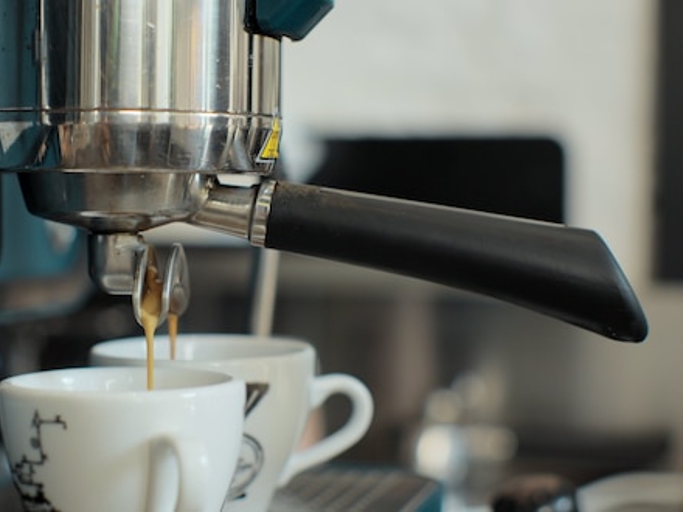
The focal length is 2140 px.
Find the distance between pixel (312, 200) and the camera. Give it in millimeters. No need to be exact.
Answer:
683
farther from camera: the cup handle at (339, 435) or pixel (528, 253)?
Answer:
cup handle at (339, 435)
What's the range from the camera to the espresso stream at (154, 317)? Give it in millimeters. No need to be exact.
Answer:
702
Find the distance between pixel (530, 280) and the camera. Give it in millimeters. No need to be exact.
Answer:
660
So is pixel (422, 267) further from the camera than 1000 mm, would you say? Answer yes or no.
Answer:
No
how far the cup handle at (339, 435) from pixel (312, 200)
Give it in millimeters. No need to be exact.
Answer:
147
The espresso stream at (154, 317) to pixel (528, 253), how far? Give it in millimeters. No need to be exact.
Answer:
125
